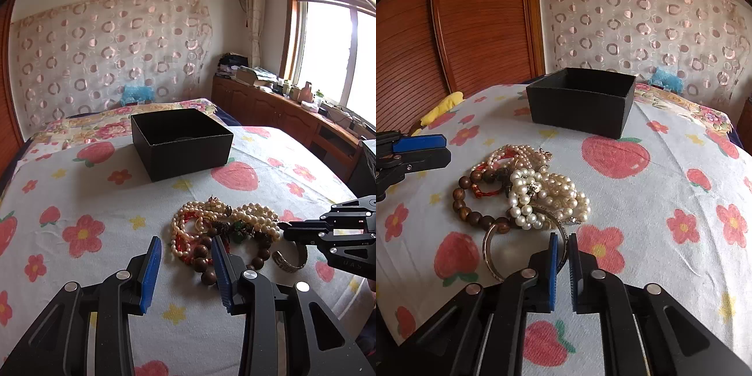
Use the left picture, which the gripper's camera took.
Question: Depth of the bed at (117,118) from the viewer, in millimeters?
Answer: About 1124mm.

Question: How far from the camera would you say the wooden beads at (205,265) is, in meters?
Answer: I'd say 0.146m.

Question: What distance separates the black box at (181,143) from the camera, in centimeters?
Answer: Around 21.7cm.

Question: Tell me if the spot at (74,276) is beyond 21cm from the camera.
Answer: Nope.

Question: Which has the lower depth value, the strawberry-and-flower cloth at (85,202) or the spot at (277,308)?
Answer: The closer one is the spot at (277,308).

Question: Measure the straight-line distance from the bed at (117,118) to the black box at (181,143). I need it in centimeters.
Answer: Straight line: 111.7cm.

